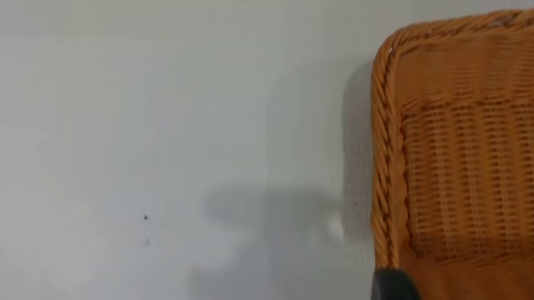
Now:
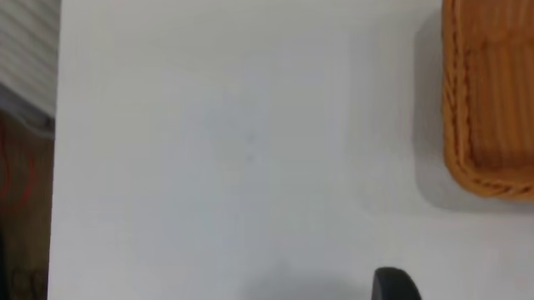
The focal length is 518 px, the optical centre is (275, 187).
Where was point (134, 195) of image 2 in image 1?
out of view
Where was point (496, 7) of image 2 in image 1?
[439, 66]
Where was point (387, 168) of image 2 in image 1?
[313, 258]
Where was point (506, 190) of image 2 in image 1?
out of view
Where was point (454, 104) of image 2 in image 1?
[389, 211]
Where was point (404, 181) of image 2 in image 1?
[334, 273]
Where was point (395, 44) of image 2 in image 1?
[320, 103]
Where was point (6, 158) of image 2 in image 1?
out of view
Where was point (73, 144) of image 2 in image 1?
out of view
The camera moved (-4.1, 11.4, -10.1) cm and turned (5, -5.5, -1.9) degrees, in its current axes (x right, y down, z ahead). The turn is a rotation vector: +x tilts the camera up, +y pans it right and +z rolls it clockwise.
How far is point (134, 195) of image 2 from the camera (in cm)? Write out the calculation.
In image 1: out of view, so can't triangulate
Estimated depth ~ 54.2 cm
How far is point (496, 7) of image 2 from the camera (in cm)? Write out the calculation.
In image 1: (439, 66)
Lens distortion: small
Corrected for the turn = (439, 66) rotated by (-5, 5.5, 1.9) degrees = (496, 116)
Disparity in y = 116 - 7 = 109 px
Pixels from centre = 116 - 187 = -71 px
Depth = (focal length * move down - pixels from centre * move ahead) / disparity = (518 * 11.4 - (-71) * (-10.1)) / 109 = (5905.2 - 717.1) / 109 = 5188.1 / 109 = 47.6 cm
